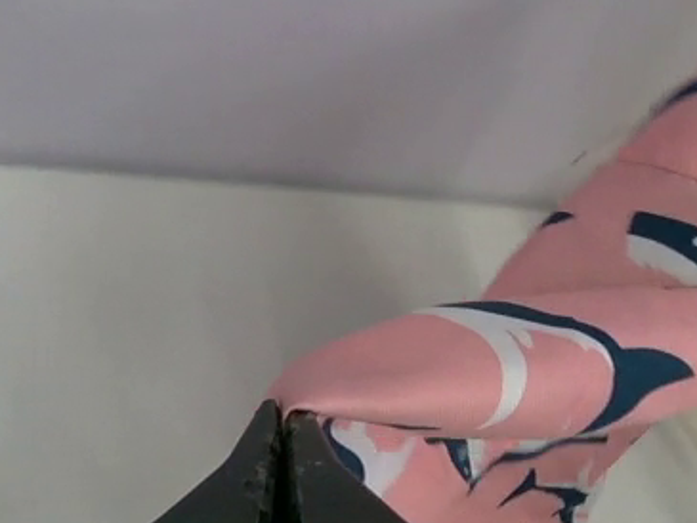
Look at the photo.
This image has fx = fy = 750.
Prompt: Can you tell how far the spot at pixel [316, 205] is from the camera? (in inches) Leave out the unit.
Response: 31.5

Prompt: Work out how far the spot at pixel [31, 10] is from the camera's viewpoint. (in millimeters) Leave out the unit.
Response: 555

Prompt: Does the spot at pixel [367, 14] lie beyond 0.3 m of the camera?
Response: yes

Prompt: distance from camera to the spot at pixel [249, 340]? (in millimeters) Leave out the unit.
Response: 672

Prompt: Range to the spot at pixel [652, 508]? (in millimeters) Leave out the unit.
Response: 750

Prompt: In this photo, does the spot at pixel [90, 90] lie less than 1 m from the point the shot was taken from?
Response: yes

